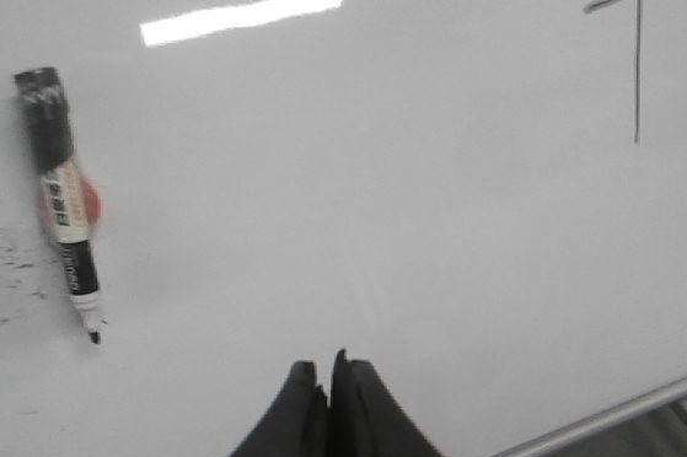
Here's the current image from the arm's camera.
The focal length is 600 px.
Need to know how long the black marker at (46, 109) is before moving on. Approx. 13.6 centimeters.
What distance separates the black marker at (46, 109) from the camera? Approx. 27.6 centimeters.
